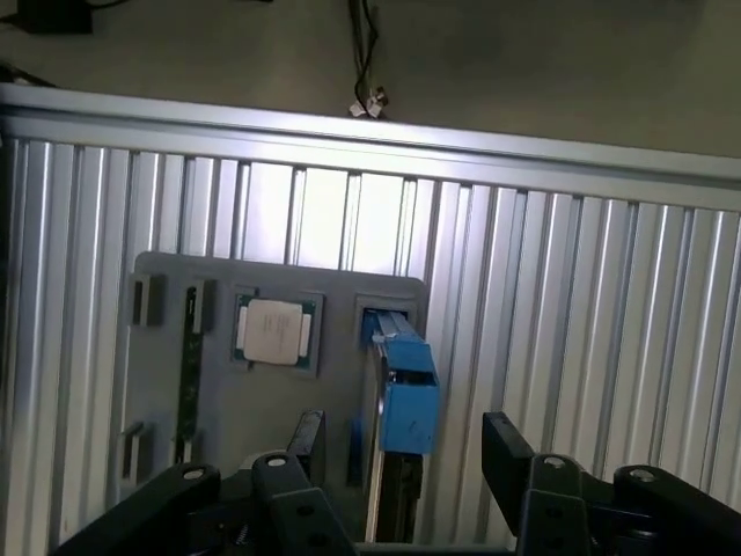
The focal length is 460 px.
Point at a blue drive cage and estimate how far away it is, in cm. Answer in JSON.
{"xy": [408, 379], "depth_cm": 17.0}
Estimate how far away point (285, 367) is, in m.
0.322
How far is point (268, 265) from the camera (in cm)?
31.9
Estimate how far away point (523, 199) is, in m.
0.323
